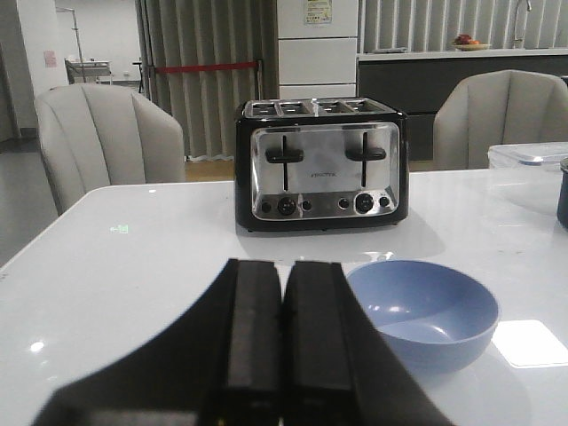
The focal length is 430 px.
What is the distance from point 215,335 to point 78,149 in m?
1.579

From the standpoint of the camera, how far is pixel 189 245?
629 mm

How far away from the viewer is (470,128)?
1.599 metres

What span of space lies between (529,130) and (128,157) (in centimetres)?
143.1

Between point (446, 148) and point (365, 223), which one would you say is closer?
point (365, 223)

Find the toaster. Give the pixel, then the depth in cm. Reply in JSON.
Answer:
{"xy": [321, 163], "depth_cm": 62.5}

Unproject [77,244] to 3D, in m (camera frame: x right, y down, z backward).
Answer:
(-0.305, 0.075, -0.645)

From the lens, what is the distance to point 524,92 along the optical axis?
153.6cm

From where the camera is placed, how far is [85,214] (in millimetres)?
767

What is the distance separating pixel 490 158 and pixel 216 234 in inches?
20.61

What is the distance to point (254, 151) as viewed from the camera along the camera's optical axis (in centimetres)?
61.5

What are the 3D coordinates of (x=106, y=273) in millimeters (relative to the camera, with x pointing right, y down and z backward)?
(-227, 102, -556)

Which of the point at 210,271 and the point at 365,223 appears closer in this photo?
the point at 210,271

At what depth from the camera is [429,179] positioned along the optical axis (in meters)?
0.889

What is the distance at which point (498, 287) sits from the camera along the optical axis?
49.4 centimetres

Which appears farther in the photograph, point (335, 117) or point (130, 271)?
point (335, 117)

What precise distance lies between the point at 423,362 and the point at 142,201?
63.0 centimetres

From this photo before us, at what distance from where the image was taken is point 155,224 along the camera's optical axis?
707 millimetres
